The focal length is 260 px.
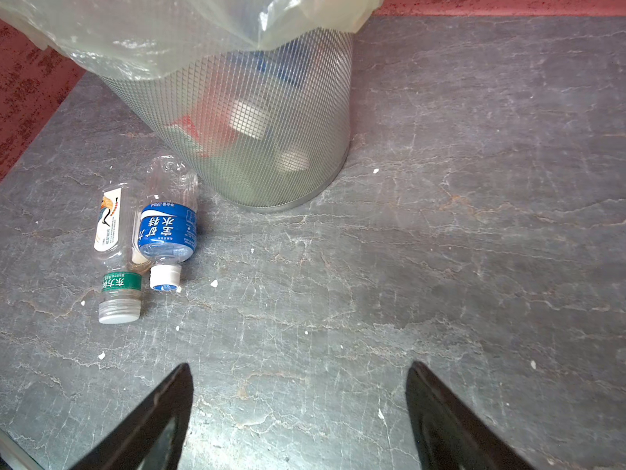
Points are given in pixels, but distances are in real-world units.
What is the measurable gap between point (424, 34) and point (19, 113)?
78.5 cm

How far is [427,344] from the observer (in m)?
0.265

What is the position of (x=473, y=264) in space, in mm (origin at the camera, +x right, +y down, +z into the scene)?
(164, 28, 285)

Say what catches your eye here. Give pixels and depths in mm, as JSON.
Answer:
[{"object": "blue label", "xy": [167, 227], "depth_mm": 290}]

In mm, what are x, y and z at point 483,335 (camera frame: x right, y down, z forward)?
(159, 87, 261)

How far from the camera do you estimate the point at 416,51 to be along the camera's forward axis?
15.78 inches

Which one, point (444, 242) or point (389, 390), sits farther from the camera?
point (444, 242)

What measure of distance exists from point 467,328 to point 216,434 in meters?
0.265

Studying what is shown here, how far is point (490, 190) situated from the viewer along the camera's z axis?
30.9cm

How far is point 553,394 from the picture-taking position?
9.43 inches

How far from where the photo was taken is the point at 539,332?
256mm

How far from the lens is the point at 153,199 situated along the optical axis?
0.359 metres

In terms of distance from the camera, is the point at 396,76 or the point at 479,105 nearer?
the point at 479,105

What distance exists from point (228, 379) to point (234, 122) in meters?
0.241

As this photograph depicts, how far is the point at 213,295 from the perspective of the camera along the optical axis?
0.315 metres

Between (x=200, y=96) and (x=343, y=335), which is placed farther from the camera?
(x=343, y=335)

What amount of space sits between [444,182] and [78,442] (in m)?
0.495

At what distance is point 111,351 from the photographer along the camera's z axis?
1.013 feet
